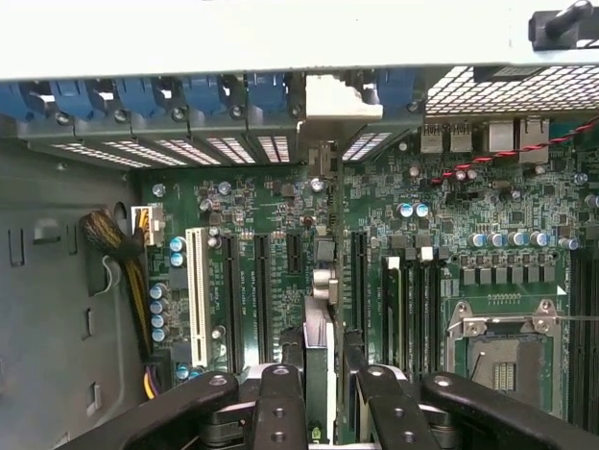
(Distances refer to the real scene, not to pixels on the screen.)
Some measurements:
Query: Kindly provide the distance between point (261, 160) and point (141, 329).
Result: 13.0 centimetres
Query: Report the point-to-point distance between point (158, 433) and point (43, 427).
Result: 10.9 centimetres
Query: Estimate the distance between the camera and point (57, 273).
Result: 16.3 centimetres
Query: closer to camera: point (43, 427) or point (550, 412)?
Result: point (43, 427)
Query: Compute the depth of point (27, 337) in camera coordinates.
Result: 14.4 centimetres
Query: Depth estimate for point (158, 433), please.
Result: 8.0 centimetres
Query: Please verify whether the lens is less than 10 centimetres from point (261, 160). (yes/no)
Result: no
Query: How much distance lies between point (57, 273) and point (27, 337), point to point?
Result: 3.0 centimetres
